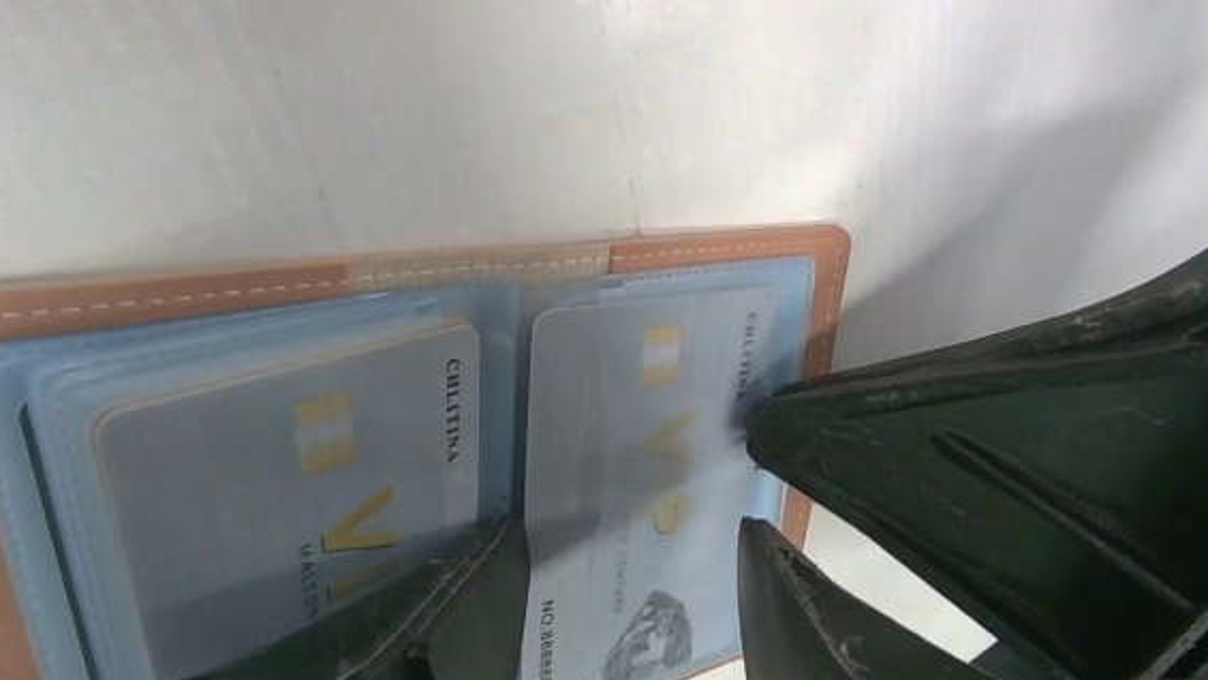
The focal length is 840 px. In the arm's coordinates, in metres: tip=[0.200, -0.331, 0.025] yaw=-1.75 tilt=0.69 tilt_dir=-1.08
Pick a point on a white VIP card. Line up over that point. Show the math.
White VIP card: at (640, 480)
Spot straight below the gripper: (593, 495)
Gap right in the picture ≈ 0.010 m
Gap up in the picture ≈ -0.001 m
Picture right, in the arm's axes = (cos(yaw), sin(yaw)) = (cos(-1.75), sin(-1.75)) = (-0.178, -0.984)
Picture up, in the arm's axes = (-sin(yaw), cos(yaw)) = (0.984, -0.178)
Move = gap right × picture right + gap up × picture up = 0.010 × (-0.178, -0.984) + (-0.001) × (0.984, -0.178) = (-0.003, -0.010) m
Goal = tip + move = (0.200, -0.331) + (-0.003, -0.010) = (0.197, -0.341) m
Length of the move = √((-0.003)² + (-0.010)²) = 0.010 m
Lined up before moving (within 0.02 m)? 0.010 < 0.02, so yes
